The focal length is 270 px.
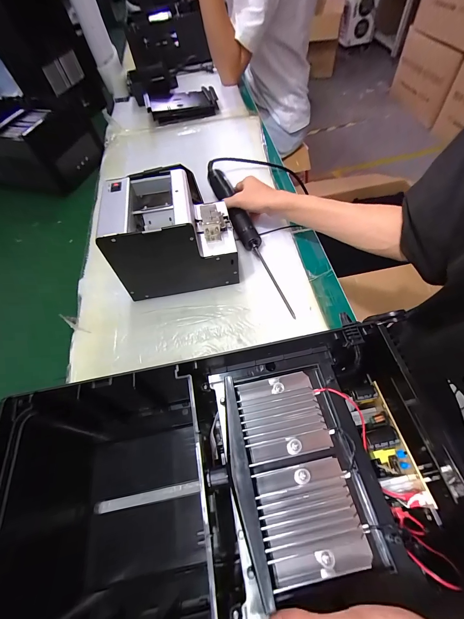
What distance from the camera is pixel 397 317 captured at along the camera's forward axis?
34.4 cm

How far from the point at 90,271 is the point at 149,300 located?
136 millimetres

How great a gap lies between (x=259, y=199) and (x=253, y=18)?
27.24 inches

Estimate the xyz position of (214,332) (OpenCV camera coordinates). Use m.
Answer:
(-0.026, 0.036, 0.412)

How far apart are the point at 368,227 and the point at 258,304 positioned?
0.198 m

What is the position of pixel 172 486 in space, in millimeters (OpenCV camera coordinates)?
(-67, 201, 306)

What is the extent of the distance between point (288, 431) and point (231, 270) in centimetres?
25.7

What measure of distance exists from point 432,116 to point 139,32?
2017mm

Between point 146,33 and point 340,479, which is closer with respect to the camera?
point 340,479

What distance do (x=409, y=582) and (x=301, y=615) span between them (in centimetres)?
8.7

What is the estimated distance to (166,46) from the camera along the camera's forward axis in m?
0.972

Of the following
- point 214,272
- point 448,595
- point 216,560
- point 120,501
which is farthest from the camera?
point 214,272

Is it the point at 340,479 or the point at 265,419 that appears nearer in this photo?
the point at 340,479

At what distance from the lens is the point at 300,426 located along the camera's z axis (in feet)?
0.822

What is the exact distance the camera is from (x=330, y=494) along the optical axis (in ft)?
0.712

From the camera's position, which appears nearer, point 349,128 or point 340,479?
point 340,479

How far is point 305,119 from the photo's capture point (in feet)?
3.558

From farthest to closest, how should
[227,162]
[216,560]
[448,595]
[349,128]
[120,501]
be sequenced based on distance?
[349,128]
[227,162]
[120,501]
[216,560]
[448,595]

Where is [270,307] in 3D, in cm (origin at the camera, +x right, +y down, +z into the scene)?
(6.0, -0.3, 42.5)

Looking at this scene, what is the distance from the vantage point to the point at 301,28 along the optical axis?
0.876 m

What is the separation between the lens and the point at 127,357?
0.399 meters

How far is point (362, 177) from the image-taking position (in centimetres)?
113.3

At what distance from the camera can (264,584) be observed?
0.170m
